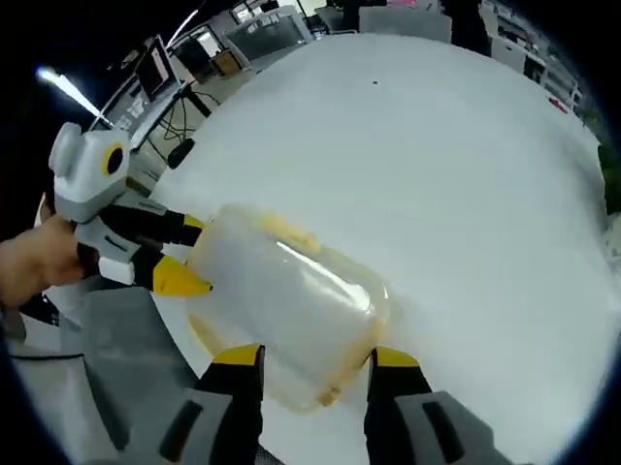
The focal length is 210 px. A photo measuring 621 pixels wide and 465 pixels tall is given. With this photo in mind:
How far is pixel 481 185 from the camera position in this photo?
0.537ft

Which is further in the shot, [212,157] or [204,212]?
[212,157]

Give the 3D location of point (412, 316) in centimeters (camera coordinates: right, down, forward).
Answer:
(9.0, 6.3, 15.9)

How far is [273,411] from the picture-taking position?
0.17 m

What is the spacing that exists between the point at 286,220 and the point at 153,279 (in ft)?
0.53

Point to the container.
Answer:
(291, 295)

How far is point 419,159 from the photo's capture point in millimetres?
202

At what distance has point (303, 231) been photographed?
0.23m

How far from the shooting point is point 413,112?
22.6cm

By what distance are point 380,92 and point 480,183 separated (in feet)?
0.76

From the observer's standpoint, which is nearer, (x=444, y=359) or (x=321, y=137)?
(x=444, y=359)

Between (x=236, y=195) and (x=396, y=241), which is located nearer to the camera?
(x=396, y=241)

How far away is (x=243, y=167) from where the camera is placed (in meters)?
0.31

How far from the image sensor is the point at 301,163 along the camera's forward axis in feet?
0.87

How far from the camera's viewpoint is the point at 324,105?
29.6 centimetres

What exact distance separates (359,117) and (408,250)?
0.21 meters

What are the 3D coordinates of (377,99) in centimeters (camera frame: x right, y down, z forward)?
(10.8, -24.2, 25.9)

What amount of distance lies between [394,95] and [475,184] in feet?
0.68
